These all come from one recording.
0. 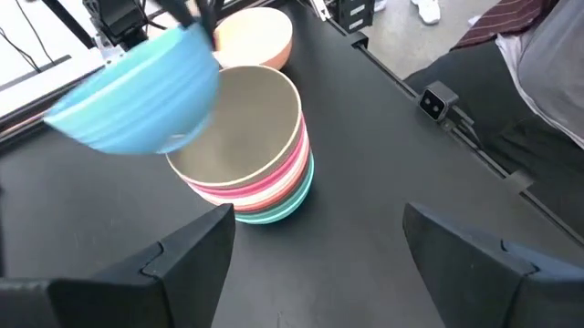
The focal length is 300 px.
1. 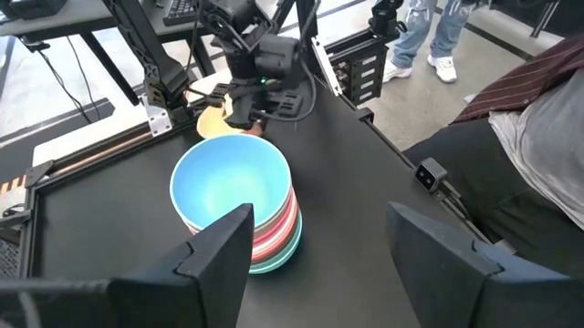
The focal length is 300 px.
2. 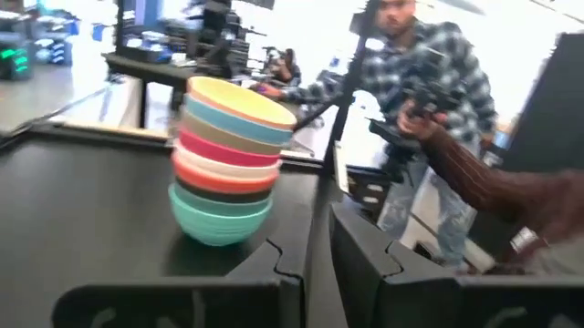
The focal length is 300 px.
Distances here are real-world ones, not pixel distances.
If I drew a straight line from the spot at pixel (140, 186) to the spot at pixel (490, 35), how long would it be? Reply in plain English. From the spot at pixel (140, 186) to the spot at pixel (490, 35) it is 2929mm.
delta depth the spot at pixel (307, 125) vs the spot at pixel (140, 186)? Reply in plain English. The additional distance from the camera to the spot at pixel (307, 125), beyond the spot at pixel (140, 186), is 274mm.
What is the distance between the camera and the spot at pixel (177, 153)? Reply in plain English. Seen from the camera, the spot at pixel (177, 153) lies at a depth of 389mm.
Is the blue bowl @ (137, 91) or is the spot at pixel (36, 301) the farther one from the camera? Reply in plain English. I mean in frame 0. Ranking the blue bowl @ (137, 91) and the spot at pixel (36, 301) by depth, the farther comes out as the blue bowl @ (137, 91).
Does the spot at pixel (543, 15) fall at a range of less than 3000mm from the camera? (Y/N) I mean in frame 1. Y
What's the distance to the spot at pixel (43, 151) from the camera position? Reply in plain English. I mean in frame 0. The spot at pixel (43, 151) is at a depth of 559mm.
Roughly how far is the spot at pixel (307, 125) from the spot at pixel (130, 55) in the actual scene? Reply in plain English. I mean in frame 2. The actual distance between the spot at pixel (307, 125) and the spot at pixel (130, 55) is close to 837mm.
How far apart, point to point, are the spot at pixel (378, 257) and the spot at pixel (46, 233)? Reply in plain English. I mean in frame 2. The distance of the spot at pixel (378, 257) from the spot at pixel (46, 233) is about 445mm.
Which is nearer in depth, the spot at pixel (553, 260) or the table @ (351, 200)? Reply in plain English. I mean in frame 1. Of the spot at pixel (553, 260) and the table @ (351, 200), the shallower in depth is the table @ (351, 200).
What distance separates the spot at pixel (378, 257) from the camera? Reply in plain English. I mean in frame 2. Judging by eye, the spot at pixel (378, 257) is 66mm from the camera.
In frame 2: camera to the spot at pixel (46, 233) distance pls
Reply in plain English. The spot at pixel (46, 233) lies at roughly 363mm from the camera.
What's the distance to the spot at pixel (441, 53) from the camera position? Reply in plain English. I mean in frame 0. Looking through the camera, the spot at pixel (441, 53) is about 1643mm away.
